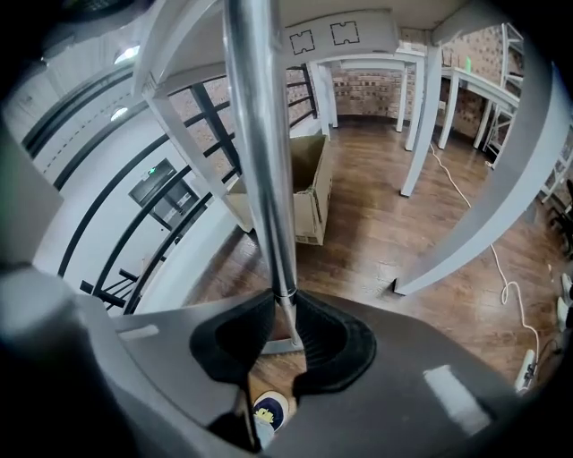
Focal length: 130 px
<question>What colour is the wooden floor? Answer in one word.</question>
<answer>Brown</answer>
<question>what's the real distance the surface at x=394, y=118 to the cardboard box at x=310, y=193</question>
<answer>160.3 centimeters</answer>
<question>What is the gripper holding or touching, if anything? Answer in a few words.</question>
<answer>A shiny metal pole</answer>
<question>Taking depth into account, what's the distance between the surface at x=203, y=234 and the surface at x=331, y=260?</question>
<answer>56.4 centimeters</answer>
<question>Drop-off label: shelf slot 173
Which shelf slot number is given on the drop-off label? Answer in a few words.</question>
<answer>Slot 173</answer>
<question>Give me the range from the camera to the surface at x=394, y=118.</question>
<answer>93.2 centimeters</answer>
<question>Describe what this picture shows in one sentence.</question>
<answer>A wide-angle view past a gripper shows a shiny metal pole, white tables, a cardboard box and a black railing in a room with a wooden floor and brick-patterned walls.</answer>
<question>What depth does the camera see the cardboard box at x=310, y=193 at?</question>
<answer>27.8 centimeters</answer>
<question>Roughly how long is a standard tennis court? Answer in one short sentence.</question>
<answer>A standard tennis court is about 23.8 metres long.</answer>
